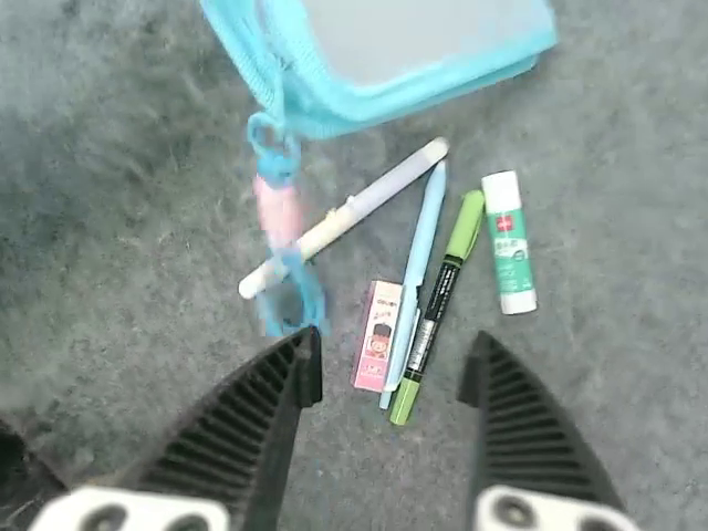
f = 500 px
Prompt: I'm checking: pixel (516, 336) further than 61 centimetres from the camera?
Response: Nope

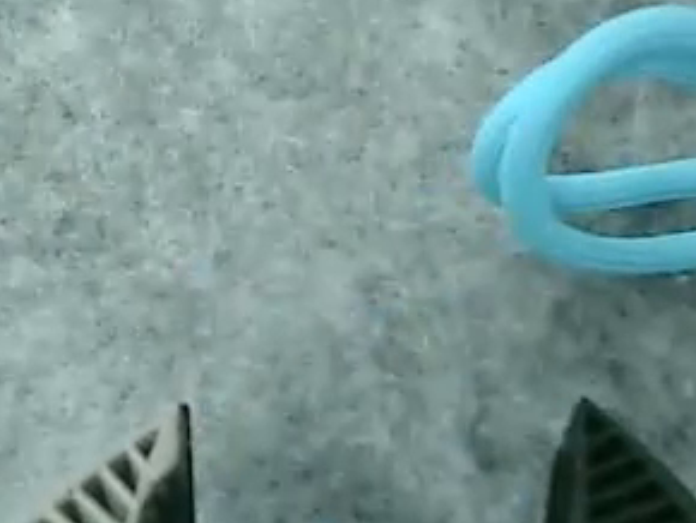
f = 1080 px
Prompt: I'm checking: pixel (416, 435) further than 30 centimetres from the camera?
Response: Nope

